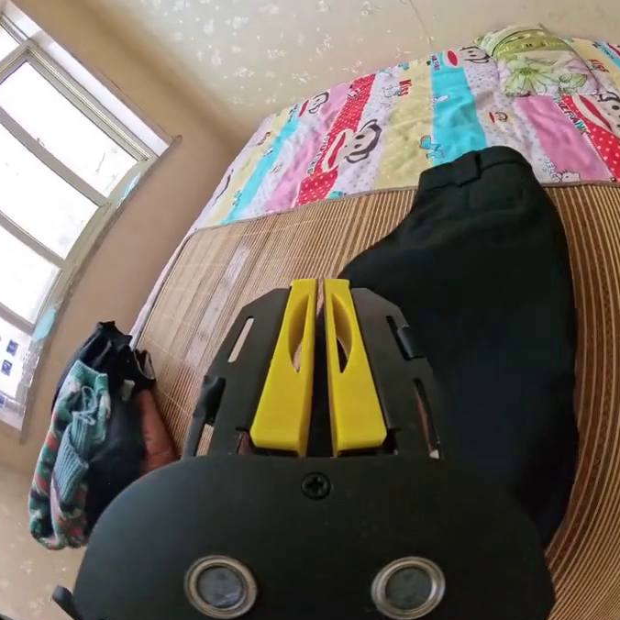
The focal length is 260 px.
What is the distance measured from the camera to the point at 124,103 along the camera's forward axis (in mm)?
910

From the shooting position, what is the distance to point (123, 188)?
3.722 ft

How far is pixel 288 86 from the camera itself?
3.156 feet

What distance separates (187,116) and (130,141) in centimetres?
38.7

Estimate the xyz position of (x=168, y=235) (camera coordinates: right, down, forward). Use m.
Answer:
(-0.807, -0.410, 1.286)

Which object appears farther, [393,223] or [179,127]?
[179,127]

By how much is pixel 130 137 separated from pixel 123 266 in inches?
31.82

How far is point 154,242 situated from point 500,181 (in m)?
1.504

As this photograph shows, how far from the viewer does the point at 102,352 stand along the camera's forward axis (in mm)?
495

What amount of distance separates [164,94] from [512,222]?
5.980ft

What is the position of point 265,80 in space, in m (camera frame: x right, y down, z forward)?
(-0.234, -1.143, 0.953)

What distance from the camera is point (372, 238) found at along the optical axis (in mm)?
407

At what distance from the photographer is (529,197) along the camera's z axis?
0.217 m

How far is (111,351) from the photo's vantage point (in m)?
0.497

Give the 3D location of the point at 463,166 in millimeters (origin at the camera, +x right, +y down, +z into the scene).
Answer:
(221, -203, 291)

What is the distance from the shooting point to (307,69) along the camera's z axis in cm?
85.1

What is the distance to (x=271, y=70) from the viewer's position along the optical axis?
2.939 ft

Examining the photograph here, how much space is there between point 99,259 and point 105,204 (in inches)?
12.99

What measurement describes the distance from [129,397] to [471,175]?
730mm
